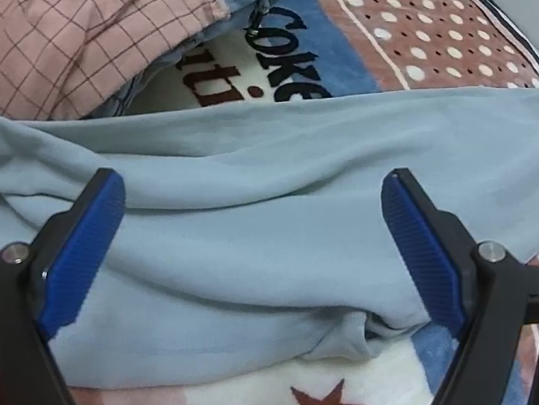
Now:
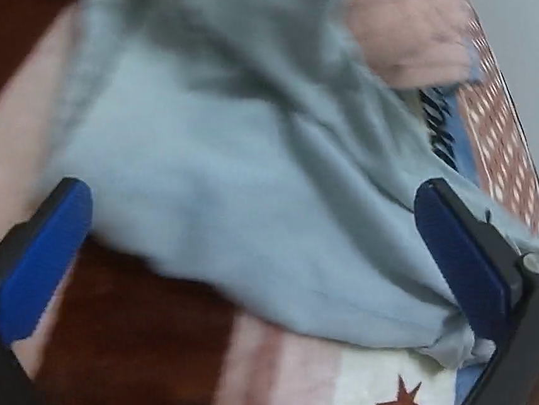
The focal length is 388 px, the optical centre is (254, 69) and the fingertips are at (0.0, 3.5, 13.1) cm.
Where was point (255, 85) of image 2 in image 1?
out of view
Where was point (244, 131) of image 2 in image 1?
out of view
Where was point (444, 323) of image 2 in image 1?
[317, 323]
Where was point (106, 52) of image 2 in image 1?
out of view
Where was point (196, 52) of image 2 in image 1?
out of view
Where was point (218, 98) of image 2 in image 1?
out of view
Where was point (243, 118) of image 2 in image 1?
out of view
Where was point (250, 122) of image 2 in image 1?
out of view
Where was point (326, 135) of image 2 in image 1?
[45, 200]
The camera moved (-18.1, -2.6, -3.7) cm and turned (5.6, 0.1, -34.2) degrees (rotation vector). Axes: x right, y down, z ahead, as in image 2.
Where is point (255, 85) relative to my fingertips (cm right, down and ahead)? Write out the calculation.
In image 1: out of view, so can't triangulate
Estimated depth: about 20.4 cm
Right of the camera = (x - centre x) * depth / focal length = (255 - 254) * 20.4 / 388 = 0.1 cm
Down from the camera = (y - centre y) * depth / focal length = (85 - 69) * 20.4 / 388 = 0.8 cm
Offset = (right, down, depth) - fingertips = (0.1, 0.8, 20.4) - (0.0, 3.5, 13.1) = (0.1, -2.7, 7.3) cm
Would the fingertips close on that exact spot? no
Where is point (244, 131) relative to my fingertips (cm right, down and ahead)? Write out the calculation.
In image 1: out of view, so can't triangulate
Estimated depth: about 18.9 cm
Right of the camera = (x - centre x) * depth / focal length = (244 - 254) * 18.9 / 388 = -0.5 cm
Down from the camera = (y - centre y) * depth / focal length = (131 - 69) * 18.9 / 388 = 3.0 cm
Offset = (right, down, depth) - fingertips = (-0.5, 3.0, 18.9) - (0.0, 3.5, 13.1) = (-0.5, -0.5, 5.8) cm
Would the fingertips close on that exact spot? no
